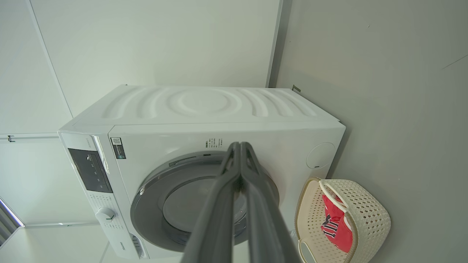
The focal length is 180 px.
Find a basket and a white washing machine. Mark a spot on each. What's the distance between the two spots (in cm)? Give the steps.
Basket: at (366, 219), depth ≈ 40.1 cm
White washing machine: at (147, 141), depth ≈ 46.8 cm
Gap in the image plane ≈ 56.5 cm
Depth gap = 46.8 − 40.1 = 6.7 cm
Total distance = √(gap in the image plane² + depth gap²) = √(56.5² + 6.7²) = 56.9 cm
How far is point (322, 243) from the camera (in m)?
0.642
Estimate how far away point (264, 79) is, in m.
1.083
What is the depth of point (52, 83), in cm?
88.4
